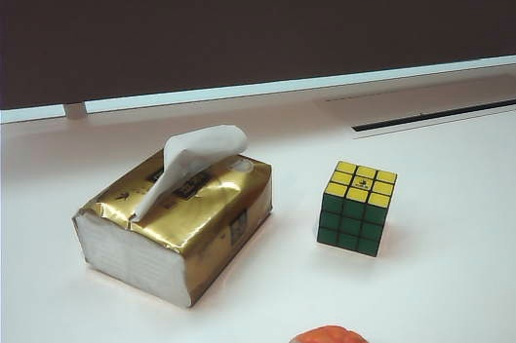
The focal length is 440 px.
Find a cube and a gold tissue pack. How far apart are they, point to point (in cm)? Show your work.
Cube: pixel (358, 191), depth ≈ 38.2 cm
Gold tissue pack: pixel (170, 254), depth ≈ 31.0 cm
Offset across the image ≈ 14.6 cm
Depth offset = 38.2 - 31.0 = 7.2 cm
Distance = sqrt(offset across the image^2 + depth offset^2) = sqrt(14.6^2 + 7.2^2) = 16.3 cm
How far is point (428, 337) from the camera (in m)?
0.34
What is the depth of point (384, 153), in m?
0.55
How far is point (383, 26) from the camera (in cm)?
65.1
